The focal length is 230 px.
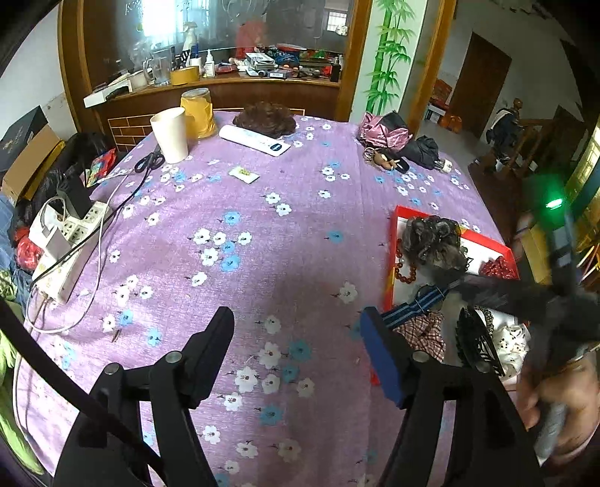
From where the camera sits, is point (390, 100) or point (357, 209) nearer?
point (357, 209)

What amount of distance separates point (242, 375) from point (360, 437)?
140 millimetres

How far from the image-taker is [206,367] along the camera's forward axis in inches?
2.99

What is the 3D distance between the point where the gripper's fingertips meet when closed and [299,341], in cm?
12.0

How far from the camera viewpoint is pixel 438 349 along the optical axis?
0.656ft

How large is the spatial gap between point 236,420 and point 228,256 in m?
0.196

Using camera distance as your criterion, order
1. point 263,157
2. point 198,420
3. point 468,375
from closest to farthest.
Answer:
1. point 468,375
2. point 198,420
3. point 263,157

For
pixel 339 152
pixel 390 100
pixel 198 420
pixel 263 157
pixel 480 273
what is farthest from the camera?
pixel 390 100

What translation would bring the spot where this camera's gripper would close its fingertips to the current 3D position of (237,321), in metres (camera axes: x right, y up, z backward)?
(-0.066, -0.043, -0.108)

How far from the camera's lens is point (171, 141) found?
36.2cm

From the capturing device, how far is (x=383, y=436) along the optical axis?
0.559 feet

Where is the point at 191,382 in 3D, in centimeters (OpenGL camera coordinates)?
(-3.7, -4.6, -6.5)

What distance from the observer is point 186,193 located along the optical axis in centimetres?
34.6

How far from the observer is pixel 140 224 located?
0.987 feet

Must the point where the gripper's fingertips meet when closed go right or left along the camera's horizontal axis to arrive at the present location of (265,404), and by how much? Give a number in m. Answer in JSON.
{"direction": "left", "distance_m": 0.032}

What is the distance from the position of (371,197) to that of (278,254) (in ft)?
0.668

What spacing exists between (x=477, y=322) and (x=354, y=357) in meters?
0.164

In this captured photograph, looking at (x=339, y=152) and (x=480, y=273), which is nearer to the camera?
(x=480, y=273)

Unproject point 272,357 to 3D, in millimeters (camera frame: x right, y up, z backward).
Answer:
(-27, -111, -220)

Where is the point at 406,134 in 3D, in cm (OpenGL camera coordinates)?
(24.7, 26.7, -43.8)

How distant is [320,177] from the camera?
402mm

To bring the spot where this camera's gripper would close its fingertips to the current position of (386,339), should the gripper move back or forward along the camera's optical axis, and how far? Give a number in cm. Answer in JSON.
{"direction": "back", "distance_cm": 4.2}

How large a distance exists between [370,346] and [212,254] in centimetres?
23.9

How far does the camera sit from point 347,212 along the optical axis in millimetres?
355

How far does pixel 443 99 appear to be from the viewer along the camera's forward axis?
285.2 cm

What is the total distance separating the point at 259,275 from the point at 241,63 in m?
0.839

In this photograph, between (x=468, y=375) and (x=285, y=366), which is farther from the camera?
(x=285, y=366)
